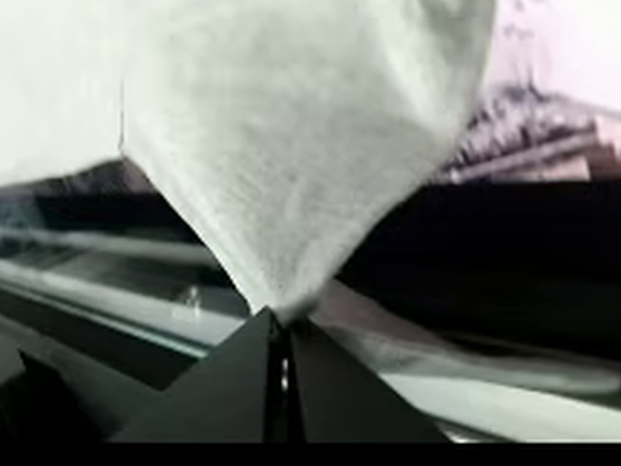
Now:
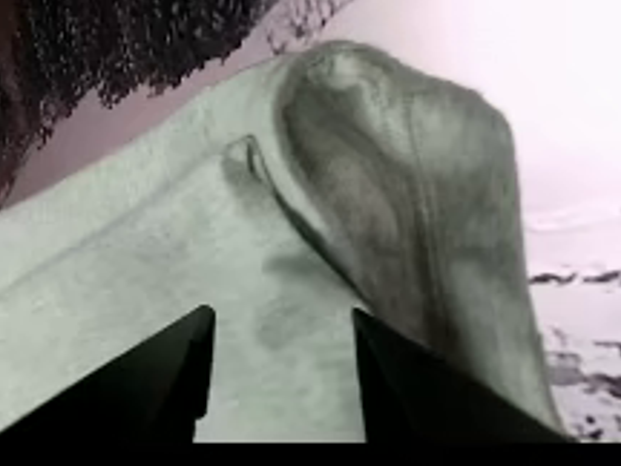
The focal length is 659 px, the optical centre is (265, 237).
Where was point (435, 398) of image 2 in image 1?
on the gripper
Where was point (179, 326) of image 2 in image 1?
on the gripper
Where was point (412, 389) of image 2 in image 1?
on the gripper
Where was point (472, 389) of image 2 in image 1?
on the gripper
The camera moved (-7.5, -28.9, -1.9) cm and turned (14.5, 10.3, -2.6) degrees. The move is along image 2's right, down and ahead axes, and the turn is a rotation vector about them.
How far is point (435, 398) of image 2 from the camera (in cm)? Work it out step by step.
Match in image 1: it moves with the camera, so can't triangulate
Depth ≈ 11.4 cm
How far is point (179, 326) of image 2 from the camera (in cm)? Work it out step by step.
Match in image 1: it moves with the camera, so can't triangulate
Depth ≈ 14.9 cm
